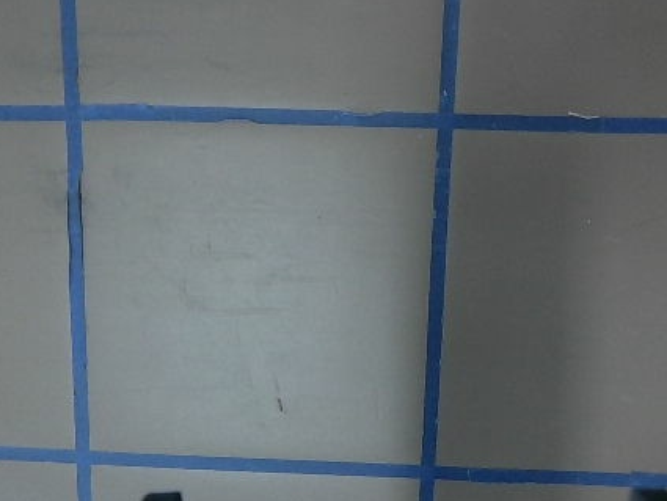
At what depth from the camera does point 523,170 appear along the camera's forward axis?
1.513ft

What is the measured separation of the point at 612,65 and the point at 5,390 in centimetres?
45.7

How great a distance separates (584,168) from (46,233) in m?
0.354

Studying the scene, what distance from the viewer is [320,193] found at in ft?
1.546

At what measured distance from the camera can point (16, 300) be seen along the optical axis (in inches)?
19.50

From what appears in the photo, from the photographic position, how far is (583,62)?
44.8 centimetres

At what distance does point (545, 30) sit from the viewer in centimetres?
44.6

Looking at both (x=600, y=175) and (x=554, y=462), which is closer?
(x=600, y=175)

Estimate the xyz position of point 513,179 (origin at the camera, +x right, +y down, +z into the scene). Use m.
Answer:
(0.116, -0.045, 0.462)

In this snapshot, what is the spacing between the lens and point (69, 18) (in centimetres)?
46.1

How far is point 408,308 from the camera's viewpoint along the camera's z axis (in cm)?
48.1

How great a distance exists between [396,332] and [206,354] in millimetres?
129

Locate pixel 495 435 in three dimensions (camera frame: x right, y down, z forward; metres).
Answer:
(0.110, 0.126, 0.492)

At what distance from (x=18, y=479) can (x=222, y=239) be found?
0.750ft

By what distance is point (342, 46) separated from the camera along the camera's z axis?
45.5cm

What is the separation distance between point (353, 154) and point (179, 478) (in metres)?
0.255

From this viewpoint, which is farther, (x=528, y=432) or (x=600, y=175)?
(x=528, y=432)

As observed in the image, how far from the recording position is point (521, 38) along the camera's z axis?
1.469ft

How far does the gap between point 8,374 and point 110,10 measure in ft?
0.837

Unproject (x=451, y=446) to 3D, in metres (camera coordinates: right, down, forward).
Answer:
(0.080, 0.134, 0.495)

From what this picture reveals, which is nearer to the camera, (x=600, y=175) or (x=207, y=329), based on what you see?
(x=600, y=175)
